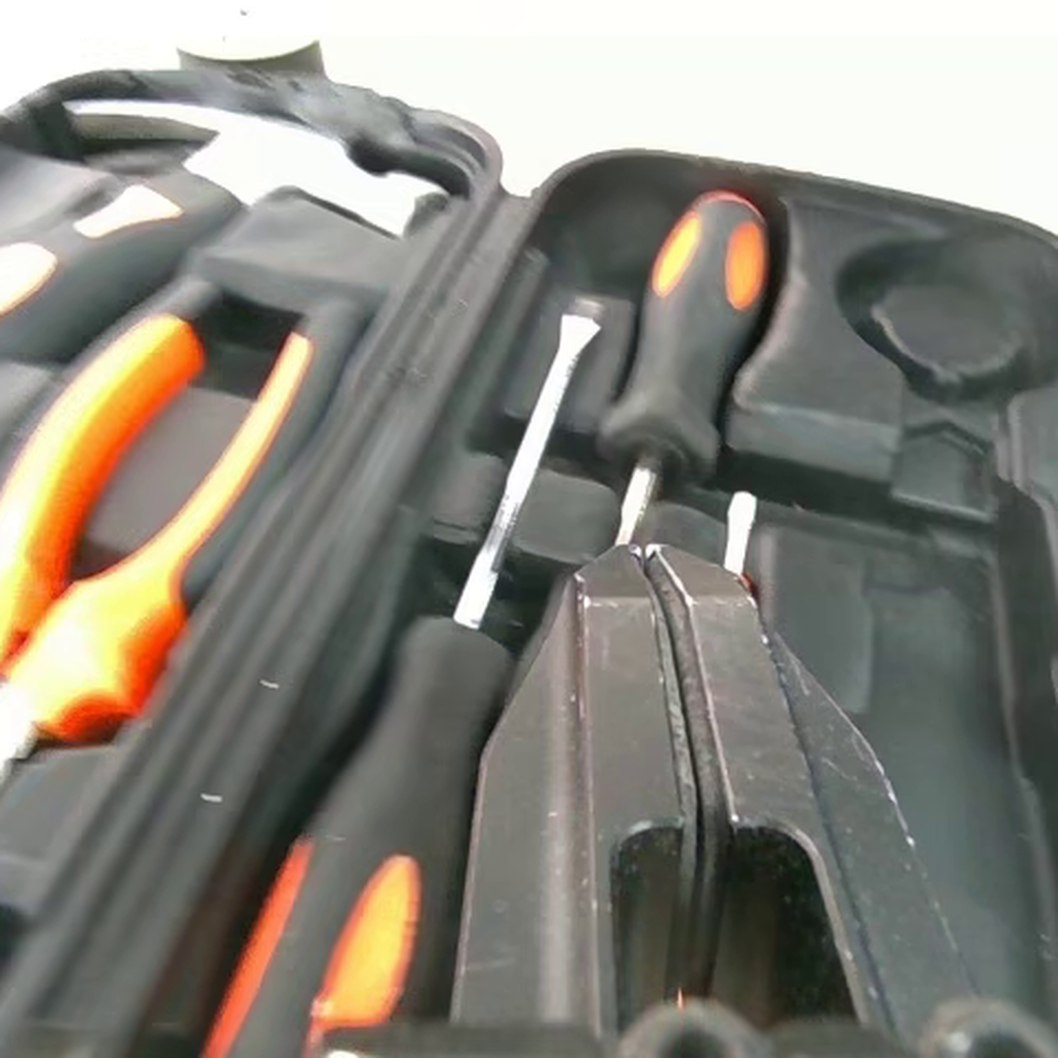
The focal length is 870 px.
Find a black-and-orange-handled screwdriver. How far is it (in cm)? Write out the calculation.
Position in the image: (704, 292)
Opposite edges: (634, 355), (725, 383)
Size in pixels = √((725 − 634)² + (383 − 355)²) = 95 px
Real size ≈ 2.1 cm
Distance from the camera = focal length × real size / size in pixels = 870 × 2.1 / 95 = 19.2 cm
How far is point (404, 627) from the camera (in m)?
0.147
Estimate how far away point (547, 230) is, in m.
0.212
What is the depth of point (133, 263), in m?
0.193
